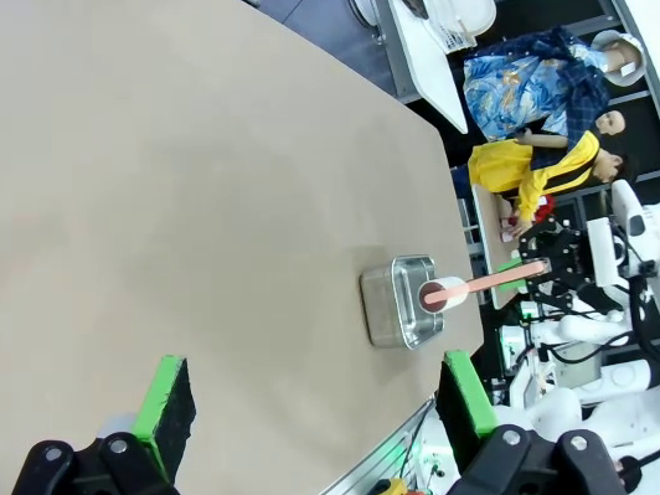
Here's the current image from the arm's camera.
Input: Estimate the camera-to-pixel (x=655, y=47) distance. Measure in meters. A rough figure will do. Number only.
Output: 3.4
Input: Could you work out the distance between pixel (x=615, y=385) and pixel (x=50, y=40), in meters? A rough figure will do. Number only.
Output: 4.9
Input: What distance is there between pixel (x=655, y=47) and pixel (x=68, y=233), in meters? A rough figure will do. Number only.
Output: 5.2
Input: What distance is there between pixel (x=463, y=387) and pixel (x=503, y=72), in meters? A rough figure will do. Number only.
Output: 2.0
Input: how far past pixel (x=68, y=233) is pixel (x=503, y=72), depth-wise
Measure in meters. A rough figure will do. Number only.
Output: 1.5
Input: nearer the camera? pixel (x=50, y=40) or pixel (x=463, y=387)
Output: pixel (x=463, y=387)
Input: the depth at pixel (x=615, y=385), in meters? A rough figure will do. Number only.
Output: 3.7
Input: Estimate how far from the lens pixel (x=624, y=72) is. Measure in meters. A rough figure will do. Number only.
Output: 1.6
